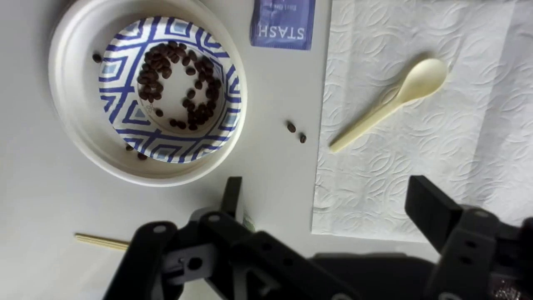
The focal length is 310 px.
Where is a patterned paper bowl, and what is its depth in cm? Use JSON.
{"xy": [171, 144], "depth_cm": 35.4}
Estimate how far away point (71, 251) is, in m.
0.443
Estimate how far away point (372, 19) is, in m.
0.315
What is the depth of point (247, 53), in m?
0.335
